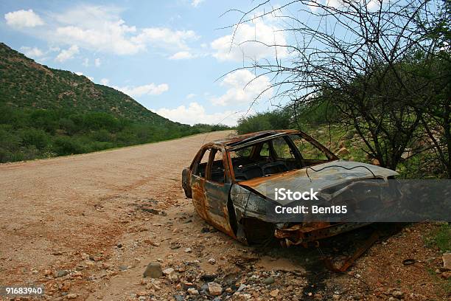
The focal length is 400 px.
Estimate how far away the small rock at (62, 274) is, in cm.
480.1
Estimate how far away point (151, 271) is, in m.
4.750
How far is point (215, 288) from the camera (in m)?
4.301
